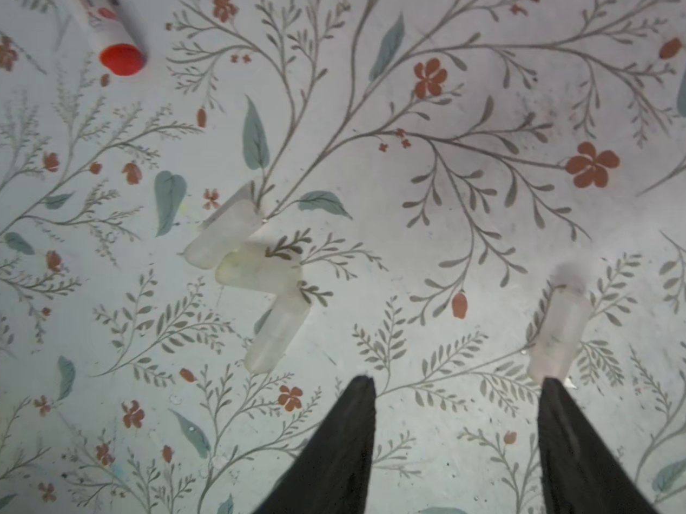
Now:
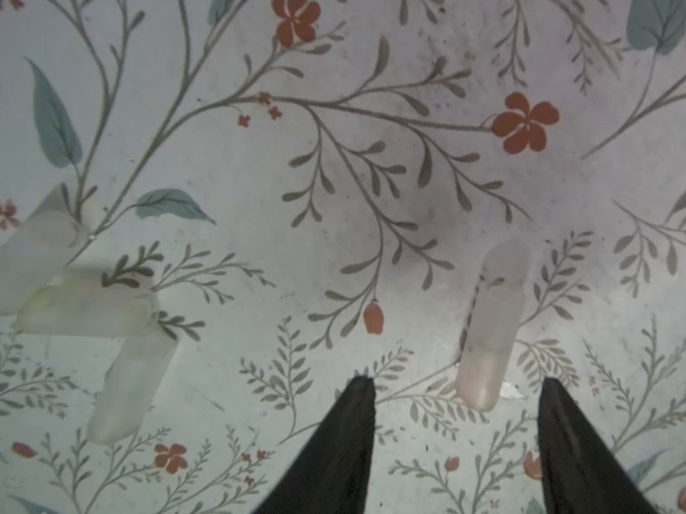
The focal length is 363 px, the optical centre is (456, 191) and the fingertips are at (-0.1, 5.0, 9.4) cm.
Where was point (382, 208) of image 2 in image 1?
[476, 220]
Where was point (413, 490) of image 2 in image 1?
[475, 456]
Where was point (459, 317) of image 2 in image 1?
[527, 312]
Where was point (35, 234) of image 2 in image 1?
[236, 214]
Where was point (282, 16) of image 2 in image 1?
[420, 77]
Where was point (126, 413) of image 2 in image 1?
[269, 355]
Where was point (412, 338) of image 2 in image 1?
[488, 324]
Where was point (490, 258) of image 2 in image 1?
[556, 267]
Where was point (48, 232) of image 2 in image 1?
[240, 213]
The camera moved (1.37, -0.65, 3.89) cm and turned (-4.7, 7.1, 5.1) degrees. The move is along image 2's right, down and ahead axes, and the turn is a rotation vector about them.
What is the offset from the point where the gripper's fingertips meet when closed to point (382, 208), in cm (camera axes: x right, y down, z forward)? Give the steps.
Match in image 1: (476, 220)
Lens distortion: small
Corrected for the turn = (476, 220) rotated by (4.7, -7.1, -5.1) degrees = (432, 190)
Parallax in x = 432 - 382 = 50 px
Pixels from centre = 432 - 456 = -24 px
Depth = (focal length * move right - pixels from centre * move ahead) / parallax = (363 * 1.37 - (-24) * 3.89) / 50 = (497.31 - (-93.36)) / 50 = 590.67 / 50 = 11.8 cm
Right of the camera = (x - centre x) * depth / focal length = (382 - 456) * 11.8 / 363 = -2.4 cm
Down from the camera = (y - centre y) * depth / focal length = (208 - 191) * 11.8 / 363 = 0.6 cm
Offset = (right, down, depth) - fingertips = (-2.4, 0.6, 11.8) - (-0.1, 5.0, 9.4) = (-2.3, -4.4, 2.4) cm
Between the fingers? no
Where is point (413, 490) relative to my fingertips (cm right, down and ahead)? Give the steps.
Match in image 1: (475, 456)
Lens distortion: small
Corrected for the turn = (475, 456) rotated by (4.7, -7.1, -5.1) degrees = (451, 412)
Parallax in y = 412 - 490 = -78 px
Pixels from centre = 412 - 191 = 221 px
Depth = (focal length * move down - pixels from centre * move ahead) / parallax = (363 * (-0.65) - 221 * 3.89) / (-78) = (-235.95 - 859.69) / (-78) = -1095.64 / (-78) = 14.0 cm
Right of the camera ~ -1.7 cm
Down from the camera ~ 10.8 cm
Offset = (right, down, depth) - fingertips = (-1.7, 10.8, 14.0) - (-0.1, 5.0, 9.4) = (-1.6, 5.8, 4.6) cm
Between the fingers? no
